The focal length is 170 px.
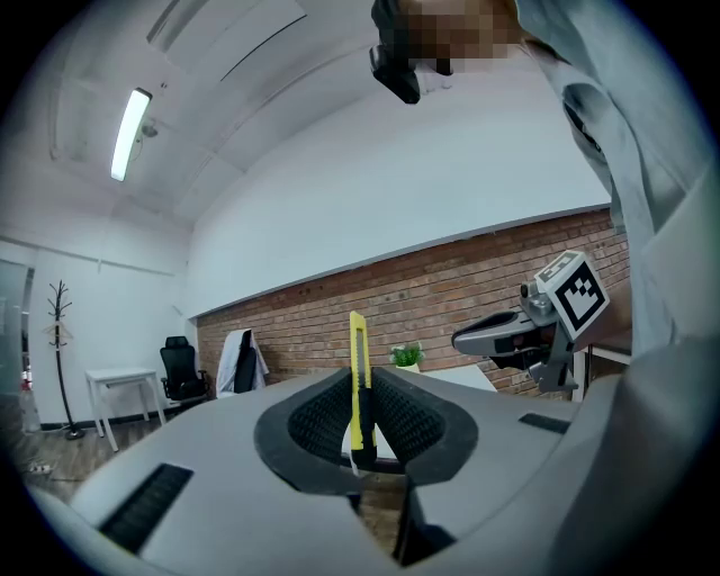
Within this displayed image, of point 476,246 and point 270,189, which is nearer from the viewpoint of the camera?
point 476,246

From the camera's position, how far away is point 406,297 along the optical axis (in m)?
0.964

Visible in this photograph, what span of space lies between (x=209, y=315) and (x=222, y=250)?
103.8 cm

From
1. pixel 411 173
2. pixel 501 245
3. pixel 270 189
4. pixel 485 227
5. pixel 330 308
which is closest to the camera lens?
pixel 485 227

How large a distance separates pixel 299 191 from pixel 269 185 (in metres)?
0.547

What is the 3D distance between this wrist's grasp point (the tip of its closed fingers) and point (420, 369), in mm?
934

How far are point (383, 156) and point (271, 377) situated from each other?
6.453 feet

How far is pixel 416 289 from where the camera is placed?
94.6 centimetres

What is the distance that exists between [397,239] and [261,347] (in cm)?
148.8

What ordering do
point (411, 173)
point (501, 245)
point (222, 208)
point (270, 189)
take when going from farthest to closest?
point (222, 208) > point (270, 189) > point (411, 173) > point (501, 245)

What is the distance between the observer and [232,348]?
114.5 centimetres

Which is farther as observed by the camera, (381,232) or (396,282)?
(396,282)

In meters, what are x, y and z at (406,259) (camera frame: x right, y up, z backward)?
(0.283, 0.165, -0.992)

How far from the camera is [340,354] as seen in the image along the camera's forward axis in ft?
3.548

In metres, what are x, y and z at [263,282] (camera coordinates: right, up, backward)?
(-0.773, 0.031, -1.268)

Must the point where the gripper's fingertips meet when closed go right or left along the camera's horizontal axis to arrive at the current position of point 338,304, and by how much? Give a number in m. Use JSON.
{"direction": "left", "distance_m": 0.154}

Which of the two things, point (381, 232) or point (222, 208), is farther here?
point (222, 208)

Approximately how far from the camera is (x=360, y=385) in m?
0.106

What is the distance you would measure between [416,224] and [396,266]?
0.907ft

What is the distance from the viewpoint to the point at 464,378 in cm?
65.8

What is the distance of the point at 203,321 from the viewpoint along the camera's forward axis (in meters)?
2.087

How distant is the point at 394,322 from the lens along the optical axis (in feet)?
3.191

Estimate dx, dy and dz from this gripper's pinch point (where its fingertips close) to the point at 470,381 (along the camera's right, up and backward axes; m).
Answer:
(0.477, -0.363, -0.497)

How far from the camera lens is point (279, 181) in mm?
1393

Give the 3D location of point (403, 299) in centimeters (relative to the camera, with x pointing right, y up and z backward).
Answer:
(25.5, -7.6, -97.0)

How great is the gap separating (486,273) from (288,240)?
4.340 feet

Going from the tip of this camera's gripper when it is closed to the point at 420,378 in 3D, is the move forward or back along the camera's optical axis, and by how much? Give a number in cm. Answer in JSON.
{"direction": "back", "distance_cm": 2.2}
